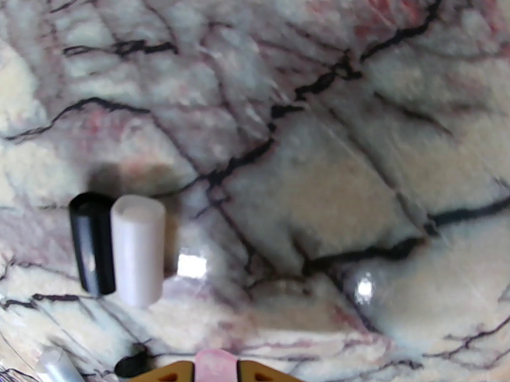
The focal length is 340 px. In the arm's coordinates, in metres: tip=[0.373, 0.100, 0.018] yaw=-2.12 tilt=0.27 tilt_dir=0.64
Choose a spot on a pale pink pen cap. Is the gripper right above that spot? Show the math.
Pale pink pen cap: at (214, 375)
Where the gripper would land: (225, 350)
Error right in the image ≈ 0.000 m
Error up in the image ≈ 0.002 m
Image right, in the arm's axes = (cos(yaw), sin(yaw)) = (cos(-2.12), sin(-2.12)) = (-0.522, -0.853)
Image up, in the arm's axes = (-sin(yaw), cos(yaw)) = (0.853, -0.522)
Move = error right × image right + error up × image up = 0.000 × (-0.522, -0.853) + 0.002 × (0.853, -0.522) = (0.002, -0.001) m
New position = tip + move = (0.373, 0.100) + (0.002, -0.001) = (0.375, 0.099) m
Distance to move = √(0.002² + (-0.001)²) = 0.002 m
Lined up (within 0.02 m)? 0.002 < 0.02, so yes
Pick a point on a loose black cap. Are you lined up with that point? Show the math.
Loose black cap: at (91, 243)
Where the gripper would land: (225, 350)
Error right in the image ≈ -0.041 m
Error up in the image ≈ 0.028 m
Image right, in the arm's axes = (cos(yaw), sin(yaw)) = (cos(-2.12), sin(-2.12)) = (-0.522, -0.853)
Image up, in the arm's axes = (-sin(yaw), cos(yaw)) = (0.853, -0.522)
Move = error right × image right + error up × image up = -0.041 × (-0.522, -0.853) + 0.028 × (0.853, -0.522) = (0.045, 0.020) m
New position = tip + move = (0.373, 0.100) + (0.045, 0.020) = (0.418, 0.120) m
Distance to move = √(0.045² + 0.020²) = 0.049 m
Lined up (within 0.02 m)? 0.049 ≥ 0.02, so no
